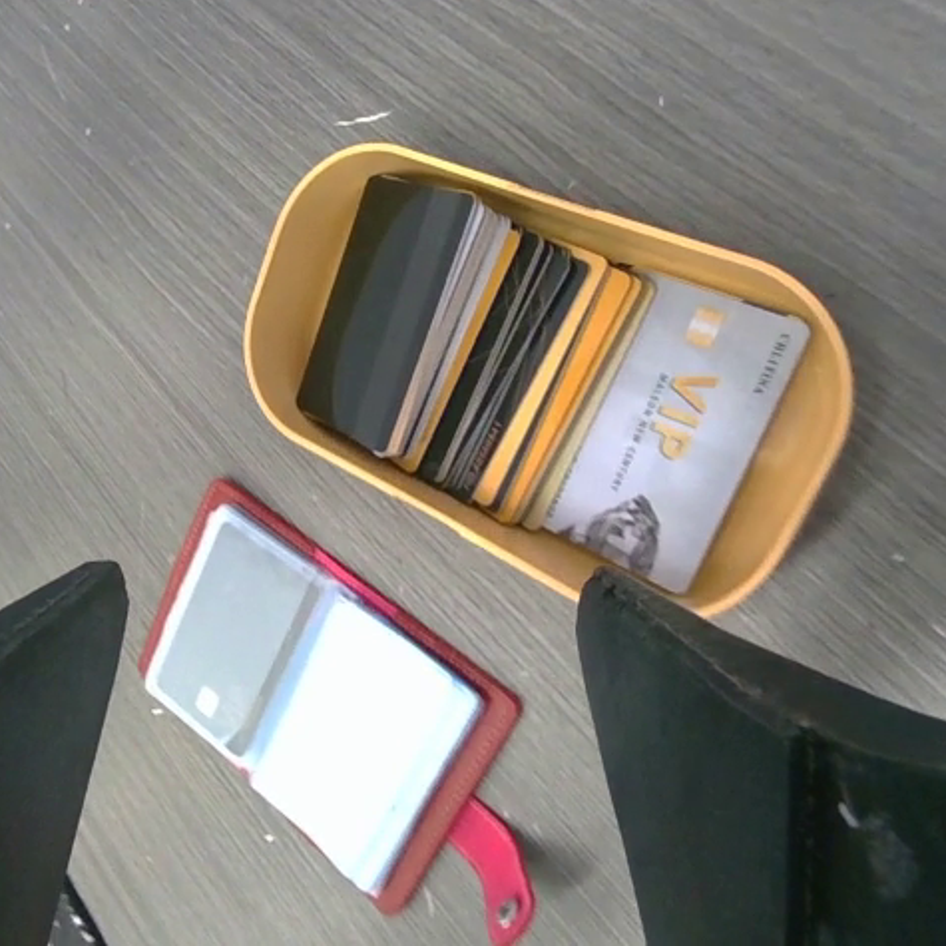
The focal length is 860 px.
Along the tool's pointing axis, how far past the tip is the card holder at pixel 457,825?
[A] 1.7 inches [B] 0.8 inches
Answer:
B
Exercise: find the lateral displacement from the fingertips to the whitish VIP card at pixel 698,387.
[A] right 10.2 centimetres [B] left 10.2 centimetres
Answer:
A
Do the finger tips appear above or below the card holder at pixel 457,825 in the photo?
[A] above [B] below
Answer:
A
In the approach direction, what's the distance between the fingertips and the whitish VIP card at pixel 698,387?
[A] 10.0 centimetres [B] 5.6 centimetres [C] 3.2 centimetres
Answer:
A
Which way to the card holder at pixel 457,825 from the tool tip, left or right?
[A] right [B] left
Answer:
A
